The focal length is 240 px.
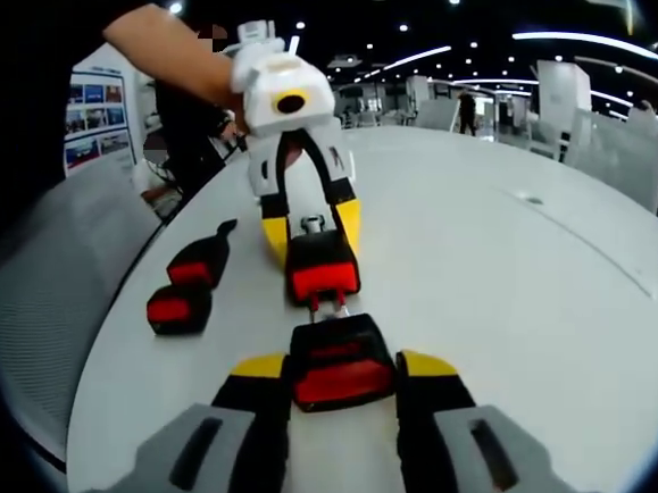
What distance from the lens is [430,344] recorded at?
129 millimetres

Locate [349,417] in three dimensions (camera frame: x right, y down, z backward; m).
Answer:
(0.010, 0.087, -0.099)

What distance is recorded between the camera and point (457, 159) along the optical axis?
1.729 ft

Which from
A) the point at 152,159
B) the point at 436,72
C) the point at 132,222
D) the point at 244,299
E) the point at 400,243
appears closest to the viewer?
the point at 244,299

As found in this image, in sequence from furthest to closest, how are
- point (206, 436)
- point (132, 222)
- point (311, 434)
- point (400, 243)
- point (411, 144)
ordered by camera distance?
point (411, 144), point (132, 222), point (400, 243), point (311, 434), point (206, 436)

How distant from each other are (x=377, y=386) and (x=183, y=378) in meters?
0.128

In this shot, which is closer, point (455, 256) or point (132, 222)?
point (455, 256)

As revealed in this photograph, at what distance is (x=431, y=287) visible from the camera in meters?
0.172

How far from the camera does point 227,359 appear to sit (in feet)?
0.453

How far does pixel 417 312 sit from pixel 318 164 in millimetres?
148

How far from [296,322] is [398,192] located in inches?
10.46

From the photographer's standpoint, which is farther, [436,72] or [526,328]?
[436,72]

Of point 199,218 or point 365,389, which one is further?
point 199,218

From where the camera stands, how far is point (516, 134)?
3816 millimetres

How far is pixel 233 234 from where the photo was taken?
11.90 inches

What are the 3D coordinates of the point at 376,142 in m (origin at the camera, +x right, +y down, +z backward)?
(0.178, -0.393, -0.835)

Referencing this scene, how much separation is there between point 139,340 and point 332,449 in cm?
18.5

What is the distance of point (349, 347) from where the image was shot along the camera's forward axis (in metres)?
0.106

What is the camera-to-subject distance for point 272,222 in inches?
7.77

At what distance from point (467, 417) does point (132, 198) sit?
0.509 m

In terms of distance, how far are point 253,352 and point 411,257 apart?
15.4cm

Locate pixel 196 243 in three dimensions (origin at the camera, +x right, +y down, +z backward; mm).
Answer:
(-145, -4, -234)

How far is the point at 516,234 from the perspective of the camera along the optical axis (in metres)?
0.213
